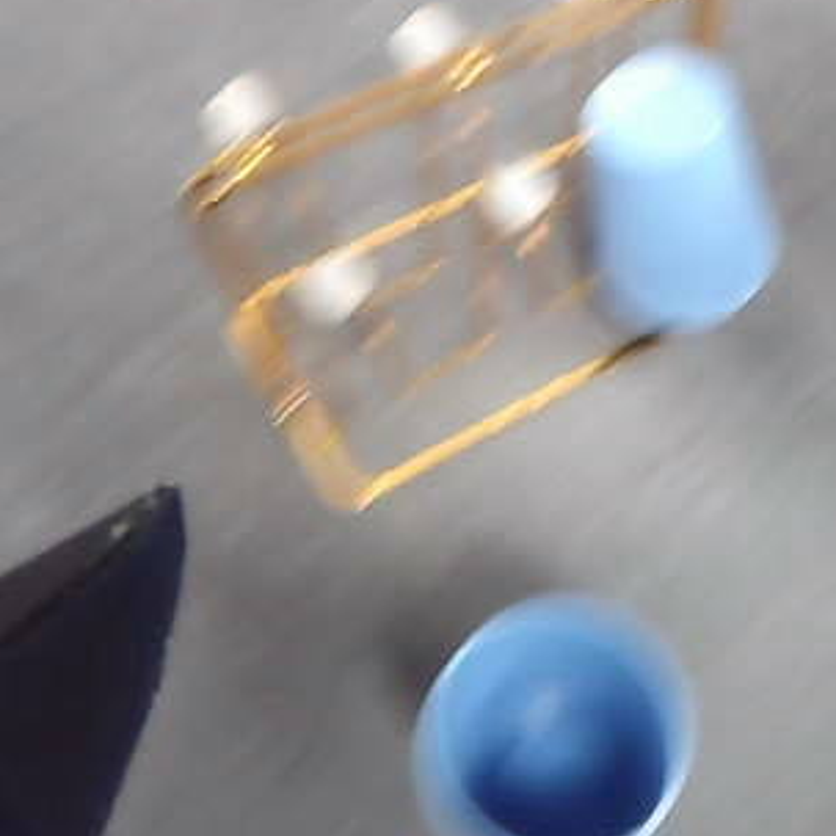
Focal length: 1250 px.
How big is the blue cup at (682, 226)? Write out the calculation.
Physical size ~ 13.1 cm
Edge pixels: (655, 49), (698, 327)
Size in pixels = sqrt((698 - 655)**2 + (327 - 49)**2) = 281 px
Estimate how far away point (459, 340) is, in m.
0.619
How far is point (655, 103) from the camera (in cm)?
51.2
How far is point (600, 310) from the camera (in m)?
0.627
